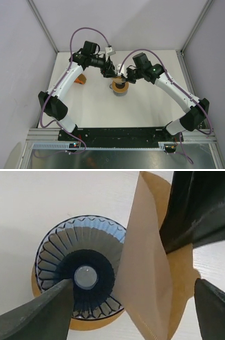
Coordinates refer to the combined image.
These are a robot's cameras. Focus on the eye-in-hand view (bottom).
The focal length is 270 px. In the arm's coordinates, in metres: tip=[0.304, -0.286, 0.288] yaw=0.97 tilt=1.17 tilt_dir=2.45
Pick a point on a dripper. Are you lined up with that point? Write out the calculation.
Dripper: pixel (62, 251)
Spot straight below the gripper: (103, 308)
Gap right in the image ≈ -0.045 m
Gap up in the image ≈ 0.050 m
Image right, in the arm's axes = (cos(yaw), sin(yaw)) = (cos(0.97), sin(0.97)) = (0.565, 0.825)
Image up, in the arm's axes = (-sin(yaw), cos(yaw)) = (-0.825, 0.565)
Move = gap right × image right + gap up × image up = -0.045 × (0.565, 0.825) + 0.050 × (-0.825, 0.565) = (-0.067, -0.009) m
Target = tip + move = (0.304, -0.286) + (-0.067, -0.009) = (0.237, -0.295) m
Distance to move = √((-0.067)² + (-0.009)²) = 0.068 m
Lined up (within 0.02 m)? 0.068 ≥ 0.02, so no
